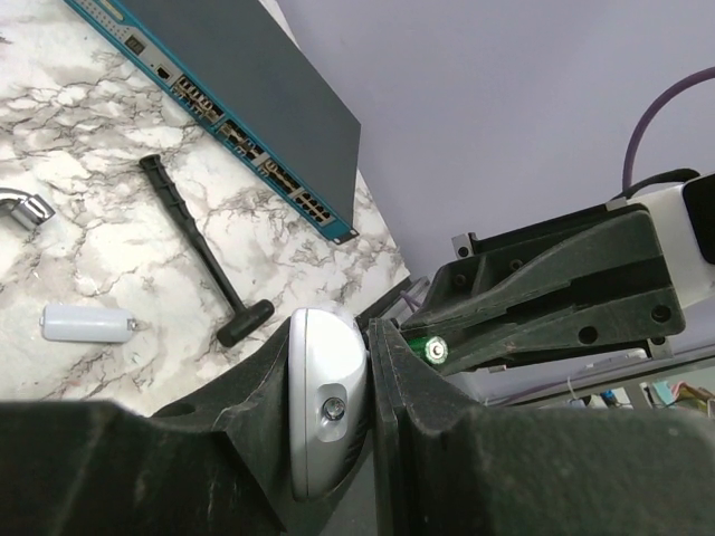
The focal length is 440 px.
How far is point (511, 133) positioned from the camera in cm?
76.1

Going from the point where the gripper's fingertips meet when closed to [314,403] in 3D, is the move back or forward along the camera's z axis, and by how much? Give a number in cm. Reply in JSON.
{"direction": "back", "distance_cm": 5.3}

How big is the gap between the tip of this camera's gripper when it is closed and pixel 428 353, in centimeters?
3.5

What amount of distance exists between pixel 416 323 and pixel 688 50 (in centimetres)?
73.5

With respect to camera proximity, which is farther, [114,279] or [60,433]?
[114,279]

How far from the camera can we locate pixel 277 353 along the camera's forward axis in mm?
108

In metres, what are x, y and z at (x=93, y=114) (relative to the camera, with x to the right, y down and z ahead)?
(-0.252, -0.150, 0.408)

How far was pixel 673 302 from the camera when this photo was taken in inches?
7.36

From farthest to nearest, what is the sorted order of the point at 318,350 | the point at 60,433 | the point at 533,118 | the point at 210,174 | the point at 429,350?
the point at 533,118, the point at 210,174, the point at 429,350, the point at 318,350, the point at 60,433

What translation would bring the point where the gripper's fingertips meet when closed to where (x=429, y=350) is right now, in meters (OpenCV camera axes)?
(0.032, 0.009, 0.012)

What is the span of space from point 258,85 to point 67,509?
0.629 metres

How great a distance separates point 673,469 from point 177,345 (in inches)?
16.04

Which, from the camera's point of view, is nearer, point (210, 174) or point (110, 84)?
point (110, 84)

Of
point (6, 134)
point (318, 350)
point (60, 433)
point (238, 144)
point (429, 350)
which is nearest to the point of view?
point (60, 433)

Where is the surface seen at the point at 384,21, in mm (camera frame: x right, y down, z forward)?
(45, -465, 802)

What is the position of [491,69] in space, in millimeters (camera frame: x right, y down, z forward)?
(225, -351, 748)

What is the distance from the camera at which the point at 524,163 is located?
2.511 ft

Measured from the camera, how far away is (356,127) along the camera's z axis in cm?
81.0

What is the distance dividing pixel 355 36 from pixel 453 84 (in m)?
0.215

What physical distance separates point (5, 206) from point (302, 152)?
1.223ft

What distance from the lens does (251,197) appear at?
55.6 centimetres

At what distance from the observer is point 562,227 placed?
221 millimetres

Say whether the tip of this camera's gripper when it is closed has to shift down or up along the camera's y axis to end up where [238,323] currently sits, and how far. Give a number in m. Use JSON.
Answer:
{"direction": "down", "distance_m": 0.031}

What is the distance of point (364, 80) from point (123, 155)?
55.2 cm

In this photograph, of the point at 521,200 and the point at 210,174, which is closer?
the point at 210,174

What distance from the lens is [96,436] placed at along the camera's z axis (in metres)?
0.033

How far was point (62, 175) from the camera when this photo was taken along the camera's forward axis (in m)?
0.361
